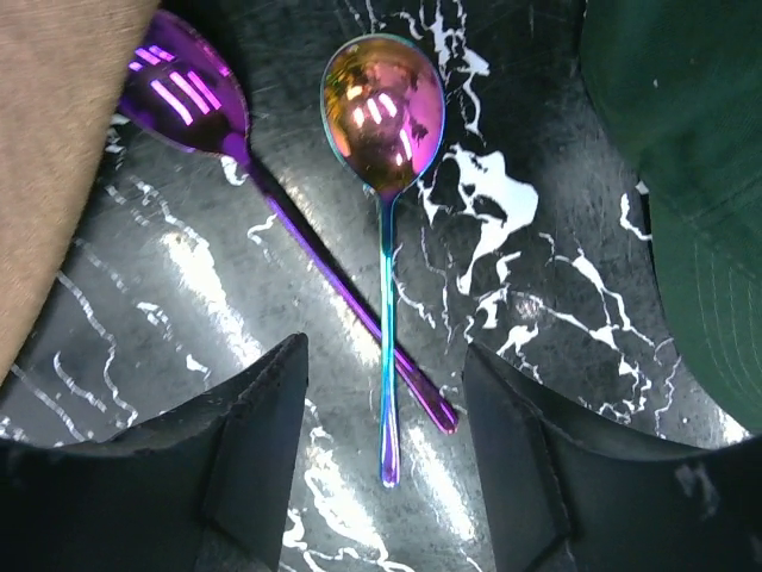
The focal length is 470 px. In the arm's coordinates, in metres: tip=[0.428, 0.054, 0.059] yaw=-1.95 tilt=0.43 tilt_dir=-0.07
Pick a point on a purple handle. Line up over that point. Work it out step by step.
Purple handle: at (441, 410)
Where the gripper would land: (397, 285)
Offset right in the image ≈ 0.021 m
Offset up in the image ≈ -0.065 m
Image right, in the arm's axes = (cos(yaw), sin(yaw)) = (cos(-1.95), sin(-1.95)) = (-0.370, -0.929)
Image up, in the arm's axes = (-sin(yaw), cos(yaw)) = (0.929, -0.370)
Move = offset right × image right + offset up × image up = 0.021 × (-0.370, -0.929) + (-0.065) × (0.929, -0.370) = (-0.068, 0.005) m
Target = tip + move = (0.428, 0.054) + (-0.068, 0.005) = (0.360, 0.059) m
Length of the move = √((-0.068)² + 0.005²) = 0.068 m
Lined up before moving (within 0.02 m)? 0.068 ≥ 0.02, so no
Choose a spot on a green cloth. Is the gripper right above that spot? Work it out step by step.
Green cloth: at (670, 66)
Where the gripper would land: (397, 285)
Offset right in the image ≈ 0.065 m
Offset up in the image ≈ 0.082 m
Image right, in the arm's axes = (cos(yaw), sin(yaw)) = (cos(-1.95), sin(-1.95)) = (-0.370, -0.929)
Image up, in the arm's axes = (-sin(yaw), cos(yaw)) = (0.929, -0.370)
Move = offset right × image right + offset up × image up = 0.065 × (-0.370, -0.929) + 0.082 × (0.929, -0.370) = (0.052, -0.091) m
Target = tip + move = (0.428, 0.054) + (0.052, -0.091) = (0.480, -0.037) m
Length of the move = √(0.052² + (-0.091)²) = 0.105 m
Lined up (within 0.02 m)? 0.105 ≥ 0.02, so no
